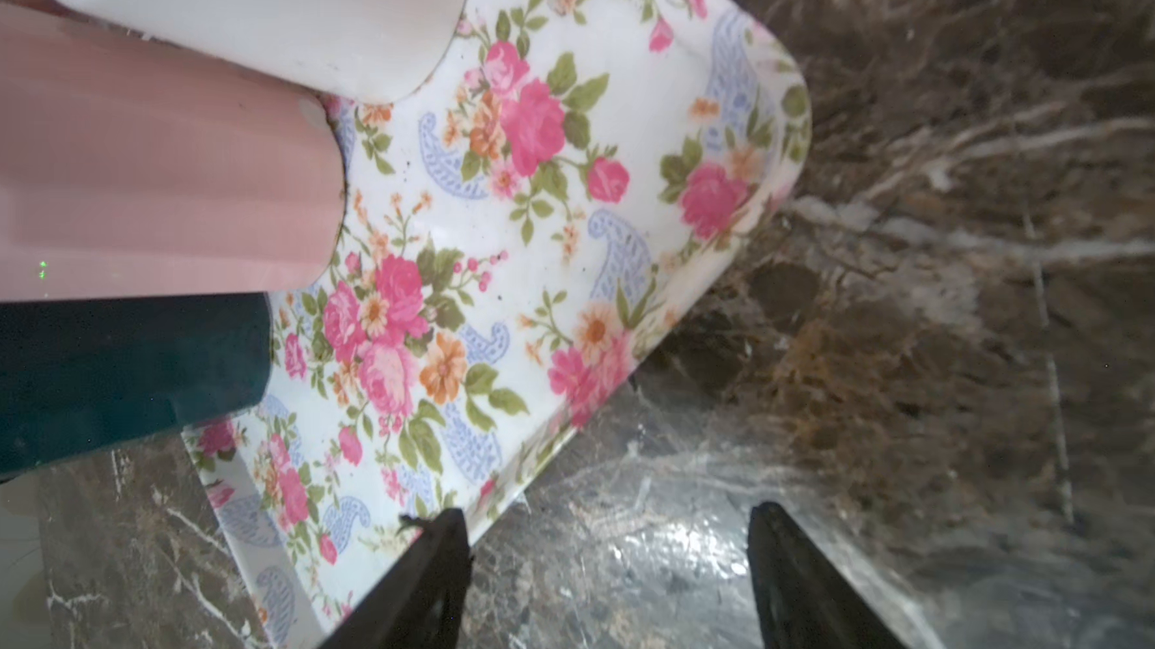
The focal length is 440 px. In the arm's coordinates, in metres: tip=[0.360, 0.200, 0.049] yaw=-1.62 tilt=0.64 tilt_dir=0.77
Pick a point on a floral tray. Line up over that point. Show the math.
Floral tray: pixel (566, 183)
Going straight down, the gripper lands at: (664, 462)
Offset right in the picture ≈ -0.030 m
Offset up in the picture ≈ 0.076 m
Picture right, in the arm's axes = (cos(yaw), sin(yaw)) = (cos(-1.62), sin(-1.62)) = (-0.049, -0.999)
Picture up, in the arm's axes = (-sin(yaw), cos(yaw)) = (0.999, -0.049)
Move = offset right × picture right + offset up × picture up = -0.030 × (-0.049, -0.999) + 0.076 × (0.999, -0.049) = (0.077, 0.026) m
Goal = tip + move = (0.360, 0.200) + (0.077, 0.026) = (0.437, 0.226) m
Distance to move = √(0.077² + 0.026²) = 0.081 m
Already lined up (within 0.02 m)? 0.081 ≥ 0.02, so no
